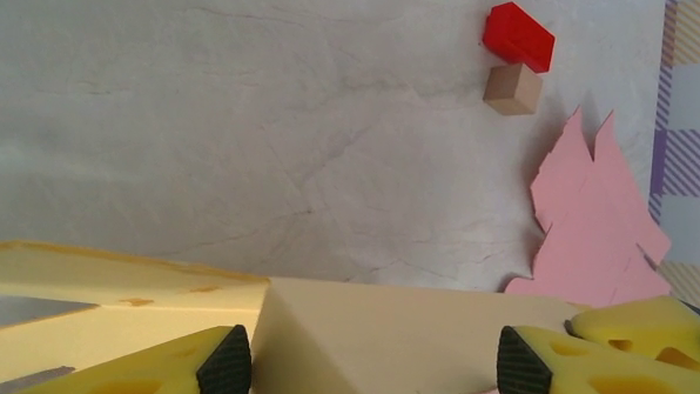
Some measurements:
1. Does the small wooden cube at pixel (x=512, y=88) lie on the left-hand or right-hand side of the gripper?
right
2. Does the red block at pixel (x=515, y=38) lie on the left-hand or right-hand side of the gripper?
right
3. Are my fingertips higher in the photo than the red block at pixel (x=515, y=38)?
no
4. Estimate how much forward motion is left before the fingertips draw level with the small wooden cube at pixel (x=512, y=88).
about 27.3 cm
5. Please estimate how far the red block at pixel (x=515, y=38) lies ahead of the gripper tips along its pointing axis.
about 29.5 cm
